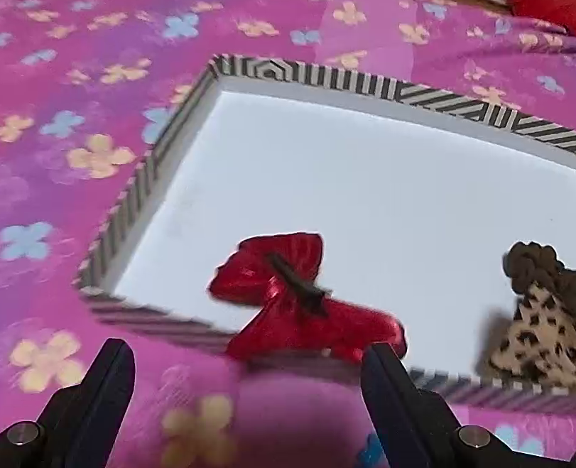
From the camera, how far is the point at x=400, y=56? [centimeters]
The camera is 39.8 centimetres from the point at x=400, y=56.
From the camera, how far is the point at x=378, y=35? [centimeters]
The camera is 45.0 centimetres from the point at x=378, y=35.
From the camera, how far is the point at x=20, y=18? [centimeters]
The camera is 47.7 centimetres from the point at x=20, y=18.
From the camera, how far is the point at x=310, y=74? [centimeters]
The camera is 32.7 centimetres from the point at x=310, y=74.
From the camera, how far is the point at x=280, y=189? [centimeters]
The camera is 28.3 centimetres from the point at x=280, y=189.
